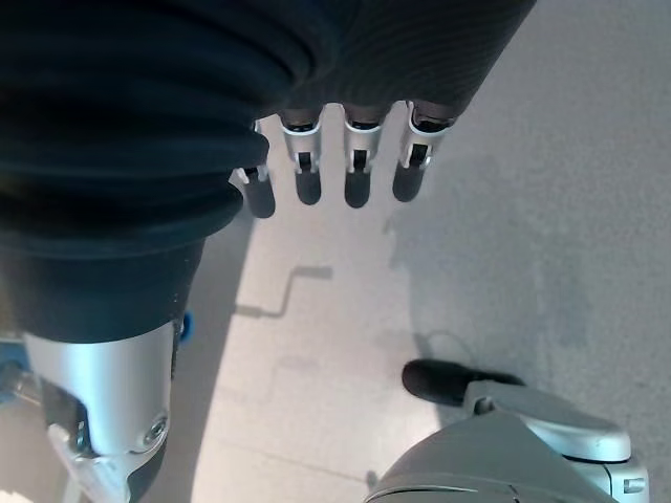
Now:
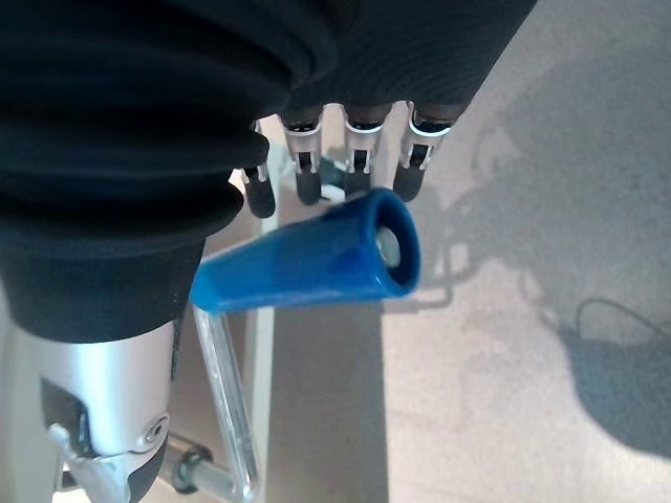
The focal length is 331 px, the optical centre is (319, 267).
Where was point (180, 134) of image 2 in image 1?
on the gripper
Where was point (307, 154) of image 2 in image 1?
on the gripper
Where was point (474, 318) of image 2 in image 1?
[295, 328]
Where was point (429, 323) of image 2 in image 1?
[264, 325]
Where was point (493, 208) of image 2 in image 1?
[328, 254]
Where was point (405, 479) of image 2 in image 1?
[215, 438]
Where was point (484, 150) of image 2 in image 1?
[335, 211]
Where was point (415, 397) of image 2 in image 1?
[239, 379]
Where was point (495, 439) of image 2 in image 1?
[284, 414]
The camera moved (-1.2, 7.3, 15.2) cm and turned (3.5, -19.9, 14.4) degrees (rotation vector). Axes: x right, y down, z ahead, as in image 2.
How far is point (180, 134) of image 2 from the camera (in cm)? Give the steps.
Same point in image 1: it moves with the camera, so can't triangulate
Depth by eye ~ 6.0 cm
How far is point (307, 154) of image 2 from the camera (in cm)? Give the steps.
Same point in image 1: it moves with the camera, so can't triangulate
Depth by eye ~ 16.2 cm
